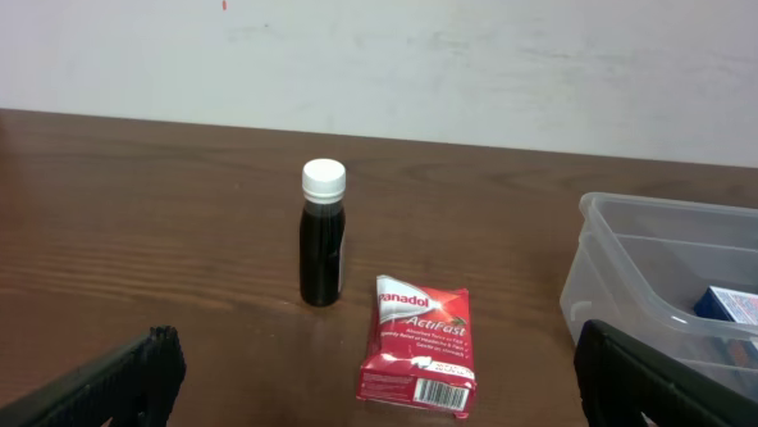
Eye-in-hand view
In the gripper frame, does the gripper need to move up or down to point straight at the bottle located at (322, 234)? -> down
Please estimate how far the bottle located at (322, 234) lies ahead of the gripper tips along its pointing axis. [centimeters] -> 18.0
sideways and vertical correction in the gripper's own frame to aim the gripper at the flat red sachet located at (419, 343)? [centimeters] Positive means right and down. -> (3.2, 12.3)
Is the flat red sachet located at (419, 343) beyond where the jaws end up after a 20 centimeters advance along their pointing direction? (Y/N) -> N
